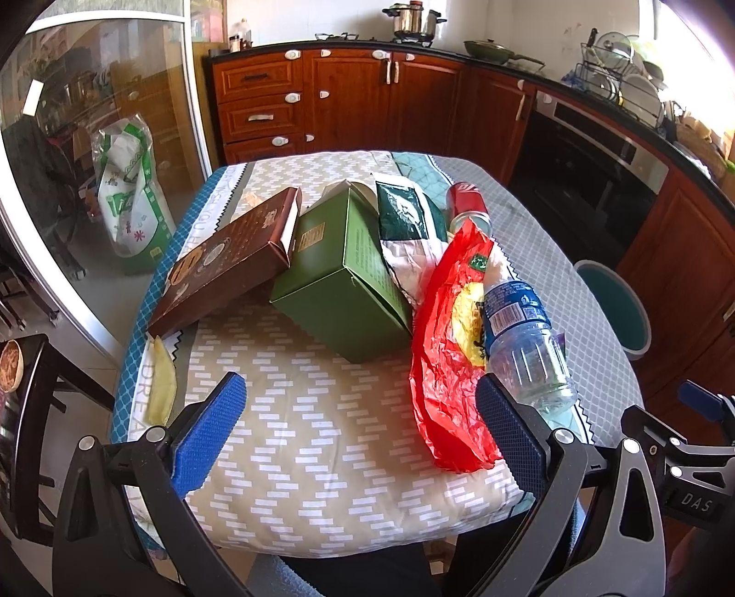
How far off is the surface at <171, 221> from whoever took this picture? A rough figure will do.
928 mm

How far off is the surface at <161, 97> from whoever took this picture? A rough figure will do.
607 mm

How far off is the surface at <476, 265> from whoever took this picture? A rough figure will do.
227 mm

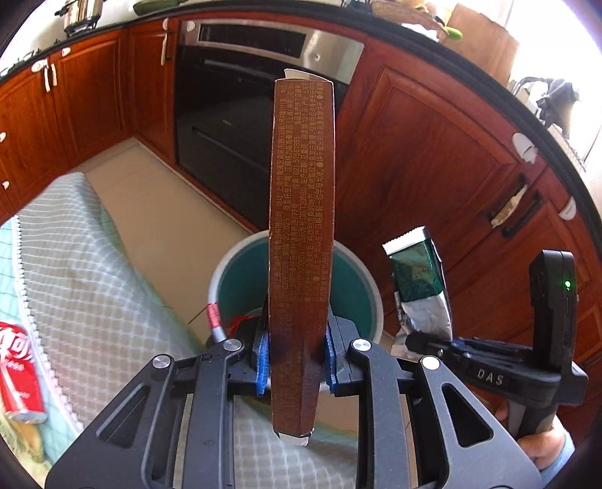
How far off is the surface at <226, 240> from whoever took this picture? A rough figure will do.
831 mm

How far off is the surface at <119, 304> from whoever took this picture? A rough figure will do.
168 mm

How far off is the surface at <311, 339> from whoever took this picture? A rough figure will do.
86 mm

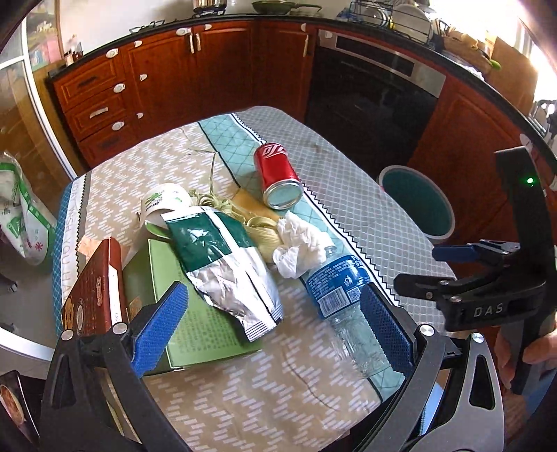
How far off is the surface at <297, 297> from whoever took this picture? A rough figure will do.
232 mm

How far off is the surface at <147, 332> from whoever took this picture? A rough figure will do.
65 mm

How far off is the surface at <289, 172> from whoever took this picture? A rough figure will do.
273 mm

